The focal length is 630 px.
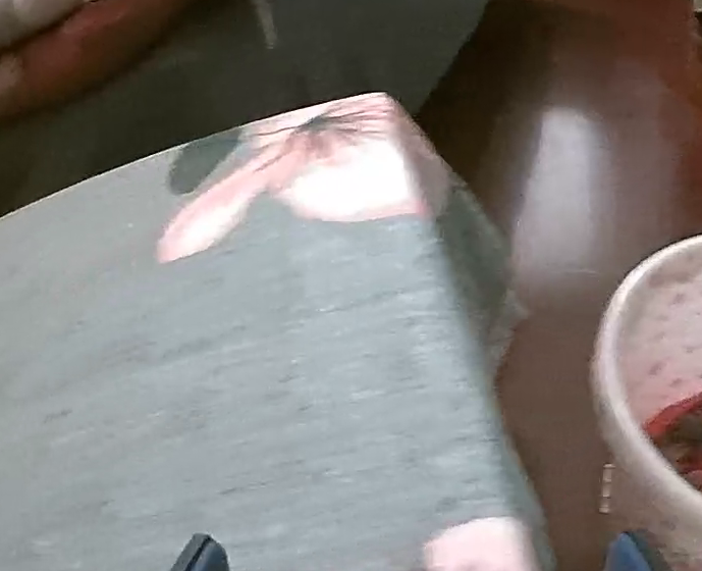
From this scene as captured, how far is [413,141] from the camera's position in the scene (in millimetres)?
364

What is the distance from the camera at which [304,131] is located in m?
0.379

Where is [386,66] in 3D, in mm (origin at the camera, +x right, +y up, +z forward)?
(51, 358, 981)

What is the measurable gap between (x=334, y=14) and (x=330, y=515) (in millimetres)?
761

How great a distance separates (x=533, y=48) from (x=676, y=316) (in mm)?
1549

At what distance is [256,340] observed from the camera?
0.245m

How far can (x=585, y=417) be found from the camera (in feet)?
2.598

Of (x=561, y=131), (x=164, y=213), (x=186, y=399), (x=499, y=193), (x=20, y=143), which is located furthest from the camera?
(x=561, y=131)

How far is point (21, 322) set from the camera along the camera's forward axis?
310 millimetres

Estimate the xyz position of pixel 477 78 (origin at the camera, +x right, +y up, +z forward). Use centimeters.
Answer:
(32.4, 56.6, 160.3)

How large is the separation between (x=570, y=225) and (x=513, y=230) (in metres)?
0.105

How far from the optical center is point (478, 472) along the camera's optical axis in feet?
0.578

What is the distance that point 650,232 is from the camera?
1.024 m

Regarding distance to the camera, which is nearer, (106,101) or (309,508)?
(309,508)

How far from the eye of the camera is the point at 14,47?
0.619 meters

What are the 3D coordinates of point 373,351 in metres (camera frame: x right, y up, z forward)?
(0.008, -0.024, 0.225)

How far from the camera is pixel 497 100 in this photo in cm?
148.9

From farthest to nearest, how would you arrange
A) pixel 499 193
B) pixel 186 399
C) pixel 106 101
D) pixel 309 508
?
pixel 499 193, pixel 106 101, pixel 186 399, pixel 309 508

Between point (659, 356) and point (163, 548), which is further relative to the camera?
point (659, 356)

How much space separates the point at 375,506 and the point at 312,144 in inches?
9.42

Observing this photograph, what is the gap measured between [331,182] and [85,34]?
400mm

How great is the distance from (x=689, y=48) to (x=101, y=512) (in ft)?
6.153

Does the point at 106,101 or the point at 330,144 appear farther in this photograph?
the point at 106,101
